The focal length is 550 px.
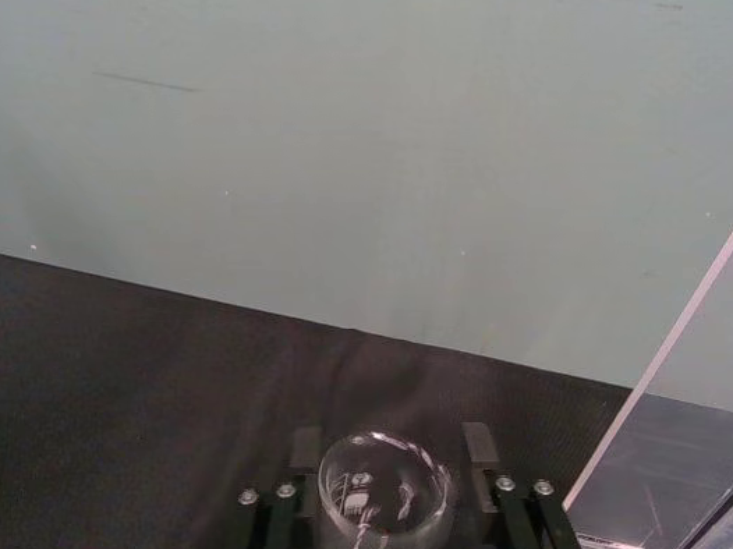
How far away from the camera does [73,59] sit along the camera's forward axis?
0.603 m

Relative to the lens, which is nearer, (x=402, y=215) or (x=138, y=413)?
(x=138, y=413)

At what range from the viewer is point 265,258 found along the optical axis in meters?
0.737

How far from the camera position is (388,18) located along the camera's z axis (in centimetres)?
53.3

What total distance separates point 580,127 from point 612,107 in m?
0.035

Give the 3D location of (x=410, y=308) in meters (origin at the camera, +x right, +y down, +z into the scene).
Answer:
(0.061, 0.047, 0.759)

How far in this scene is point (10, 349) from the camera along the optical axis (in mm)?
245

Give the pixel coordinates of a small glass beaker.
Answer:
(386,496)

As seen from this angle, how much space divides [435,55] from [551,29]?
11.2cm

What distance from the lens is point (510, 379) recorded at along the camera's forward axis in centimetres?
27.6

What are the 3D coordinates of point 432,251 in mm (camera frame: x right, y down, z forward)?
(84, -29, 694)

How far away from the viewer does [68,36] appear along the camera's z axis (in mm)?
589

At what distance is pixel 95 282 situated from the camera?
0.939 feet

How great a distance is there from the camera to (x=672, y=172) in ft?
1.899

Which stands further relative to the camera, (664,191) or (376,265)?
(376,265)

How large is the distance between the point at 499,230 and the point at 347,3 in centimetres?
30.8

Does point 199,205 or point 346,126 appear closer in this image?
point 346,126

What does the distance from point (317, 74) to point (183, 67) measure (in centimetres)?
15.0
